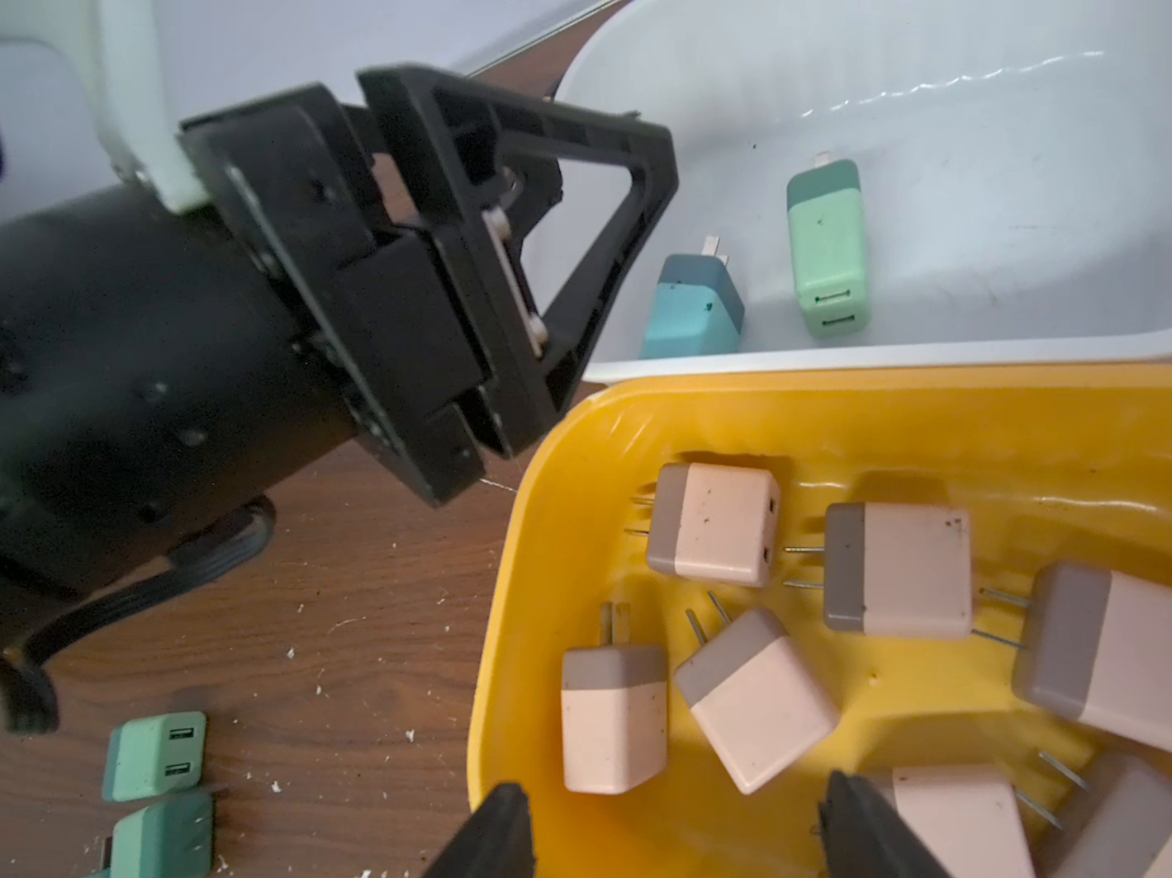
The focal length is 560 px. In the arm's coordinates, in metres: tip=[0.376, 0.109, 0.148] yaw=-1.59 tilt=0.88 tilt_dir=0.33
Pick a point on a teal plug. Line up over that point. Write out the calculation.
Teal plug: at (158, 748)
Going straight down, the gripper lands at: (782, 769)
Gap right in the picture ≈ -0.365 m
Gap up in the picture ≈ -0.003 m
Picture right, in the arm's axes = (cos(yaw), sin(yaw)) = (cos(-1.59), sin(-1.59)) = (-0.019, -1.000)
Picture up, in the arm's axes = (-sin(yaw), cos(yaw)) = (1.000, -0.019)
Move = gap right * picture right + gap up * picture up = -0.365 * (-0.019, -1.000) + (-0.003) * (1.000, -0.019) = (0.004, 0.365) m
Goal = tip + move = (0.376, 0.109) + (0.004, 0.365) = (0.380, 0.474) m
Length of the move = sqrt(0.004^2 + 0.365^2) = 0.365 m
Lined up already (within 0.02 m)? 0.365 >= 0.02, so no
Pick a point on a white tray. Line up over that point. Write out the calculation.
White tray: at (1116, 159)
Going straight down, the gripper lands at: (782, 769)
Gap right in the picture ≈ 0.134 m
Gap up in the picture ≈ 0.196 m
Picture right, in the arm's axes = (cos(yaw), sin(yaw)) = (cos(-1.59), sin(-1.59)) = (-0.019, -1.000)
Picture up, in the arm's axes = (-sin(yaw), cos(yaw)) = (1.000, -0.019)
Move = gap right * picture right + gap up * picture up = 0.134 * (-0.019, -1.000) + 0.196 * (1.000, -0.019) = (0.193, -0.138) m
Goal = tip + move = (0.376, 0.109) + (0.193, -0.138) = (0.569, -0.029) m
Length of the move = sqrt(0.193^2 + (-0.138)^2) = 0.237 m
Lined up already (within 0.02 m)? 0.237 >= 0.02, so no
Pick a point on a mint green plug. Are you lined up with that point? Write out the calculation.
Mint green plug: at (163, 837)
Going straight down, the gripper lands at: (782, 769)
Gap right in the picture ≈ -0.340 m
Gap up in the picture ≈ -0.044 m
Picture right, in the arm's axes = (cos(yaw), sin(yaw)) = (cos(-1.59), sin(-1.59)) = (-0.019, -1.000)
Picture up, in the arm's axes = (-sin(yaw), cos(yaw)) = (1.000, -0.019)
Move = gap right * picture right + gap up * picture up = -0.340 * (-0.019, -1.000) + (-0.044) * (1.000, -0.019) = (-0.038, 0.341) m
Goal = tip + move = (0.376, 0.109) + (-0.038, 0.341) = (0.338, 0.450) m
Length of the move = sqrt((-0.038)^2 + 0.341^2) = 0.343 m
Lined up (within 0.02 m)? 0.343 >= 0.02, so no
